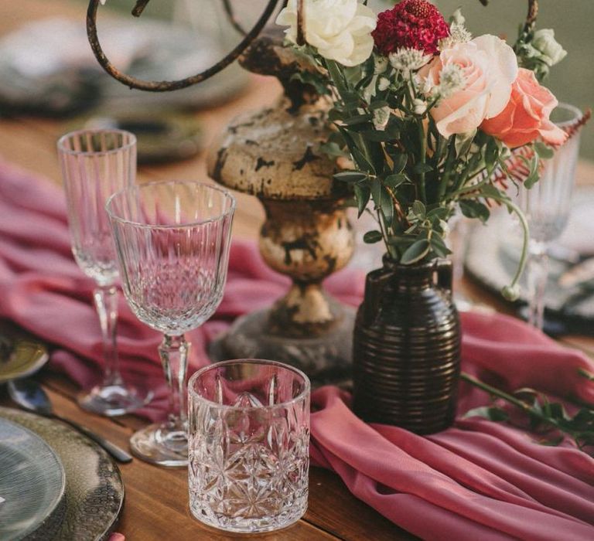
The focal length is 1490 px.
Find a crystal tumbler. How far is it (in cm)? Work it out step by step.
Pixel: (248, 444)
Endpoints: (247, 531), (250, 359)
Apparent size = √((250 − 247)² + (531 − 359)²) = 172 px
Actual size ≈ 11.1 cm
Distance = focal length × actual size / apparent size = 1490 × 11.1 / 172 = 96.2 cm
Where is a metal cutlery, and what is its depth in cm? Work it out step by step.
Pixel: (45, 407)
Endpoints: (9, 382), (130, 460)
Apparent size = √((130 − 9)² + (460 − 382)²) = 144 px
Actual size ≈ 10.8 cm
Distance = focal length × actual size / apparent size = 1490 × 10.8 / 144 = 111.8 cm
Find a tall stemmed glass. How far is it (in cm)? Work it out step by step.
Pixel: (95, 246)
Endpoints: (90, 130), (111, 413)
Apparent size = √((111 − 90)² + (413 − 130)²) = 284 px
Actual size ≈ 21.4 cm
Distance = focal length × actual size / apparent size = 1490 × 21.4 / 284 = 112.3 cm
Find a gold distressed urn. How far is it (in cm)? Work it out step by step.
Pixel: (288, 222)
Endpoints: (273, 30), (310, 376)
Apparent size = √((310 − 273)² + (376 − 30)²) = 348 px
Actual size ≈ 26.4 cm
Distance = focal length × actual size / apparent size = 1490 × 26.4 / 348 = 113.0 cm
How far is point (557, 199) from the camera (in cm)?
117.5
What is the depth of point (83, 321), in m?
1.23
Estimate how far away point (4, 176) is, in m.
1.47
